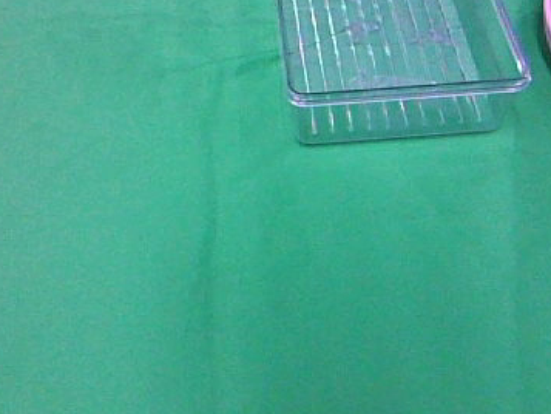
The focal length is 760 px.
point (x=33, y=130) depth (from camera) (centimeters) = 45.3
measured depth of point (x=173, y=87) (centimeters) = 47.0
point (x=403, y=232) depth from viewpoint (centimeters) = 41.3
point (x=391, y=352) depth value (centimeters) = 37.7
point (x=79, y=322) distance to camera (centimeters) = 38.8
